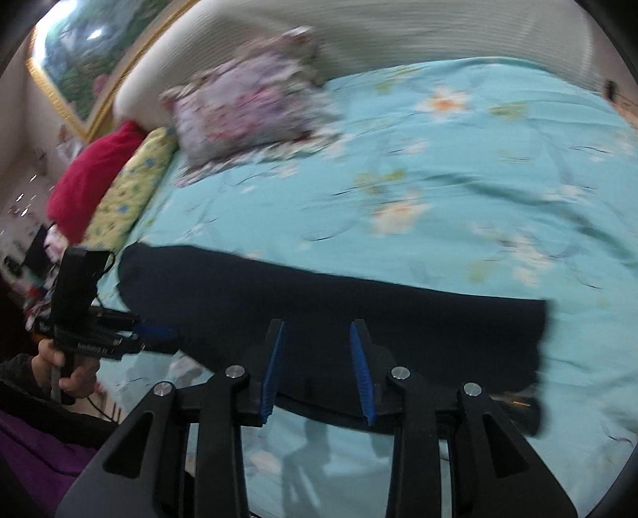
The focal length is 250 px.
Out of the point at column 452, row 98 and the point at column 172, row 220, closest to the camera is the point at column 452, row 98.
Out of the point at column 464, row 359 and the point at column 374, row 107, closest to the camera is the point at column 464, row 359.
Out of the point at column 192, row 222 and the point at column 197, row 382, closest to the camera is the point at column 197, row 382.
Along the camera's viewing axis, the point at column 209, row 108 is 0.424 metres out.
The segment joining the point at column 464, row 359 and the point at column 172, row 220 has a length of 0.576 metres.
